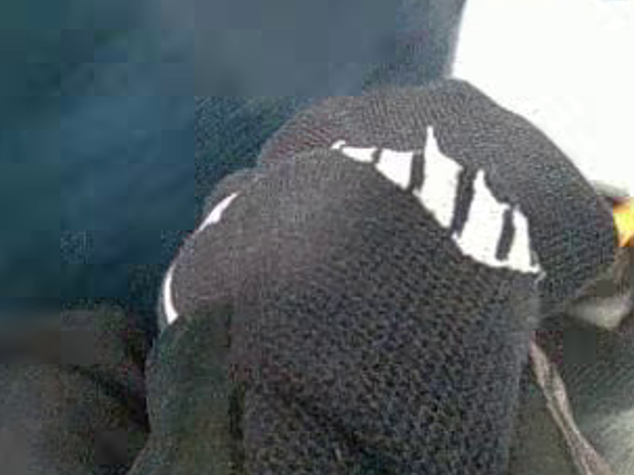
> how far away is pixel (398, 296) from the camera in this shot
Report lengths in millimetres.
66
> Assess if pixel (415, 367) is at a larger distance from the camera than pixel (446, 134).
no
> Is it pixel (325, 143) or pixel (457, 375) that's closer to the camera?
pixel (457, 375)
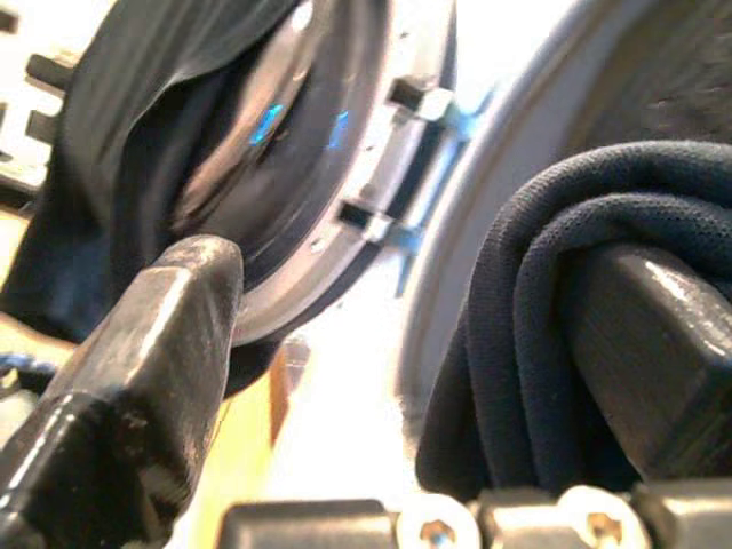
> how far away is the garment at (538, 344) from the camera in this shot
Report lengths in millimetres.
88
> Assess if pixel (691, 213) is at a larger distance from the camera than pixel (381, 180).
no
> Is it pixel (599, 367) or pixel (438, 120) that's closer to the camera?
pixel (599, 367)
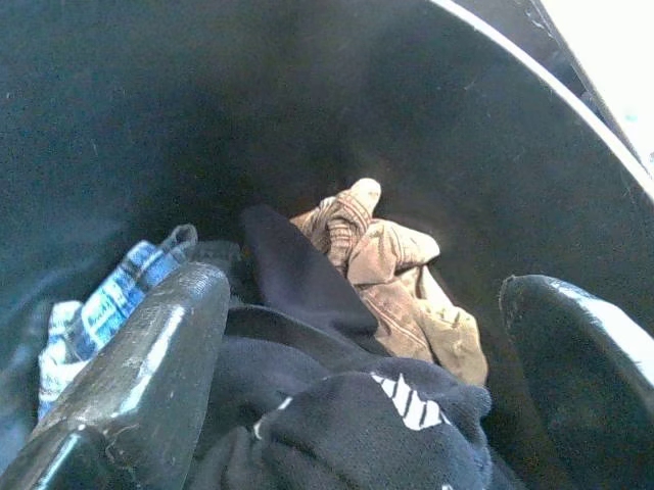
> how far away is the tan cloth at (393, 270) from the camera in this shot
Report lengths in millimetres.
303
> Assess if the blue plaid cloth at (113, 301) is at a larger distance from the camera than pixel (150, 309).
yes
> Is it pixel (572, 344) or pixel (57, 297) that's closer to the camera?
pixel (572, 344)
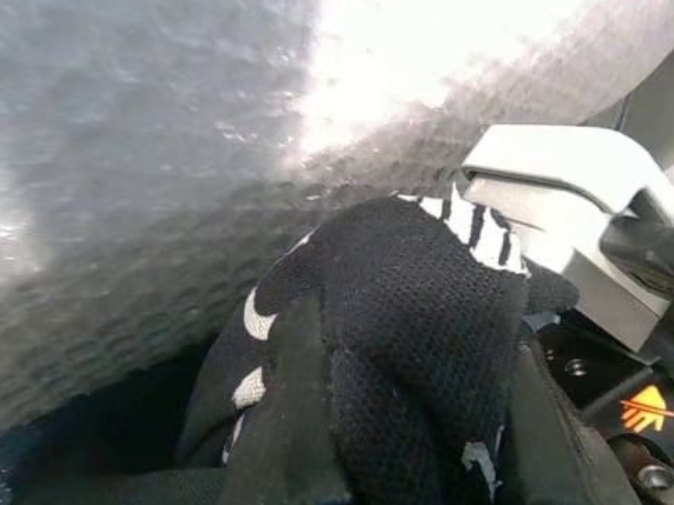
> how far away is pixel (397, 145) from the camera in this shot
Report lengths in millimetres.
140
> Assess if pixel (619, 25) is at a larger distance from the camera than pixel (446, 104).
yes
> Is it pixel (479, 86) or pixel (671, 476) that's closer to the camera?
pixel (671, 476)
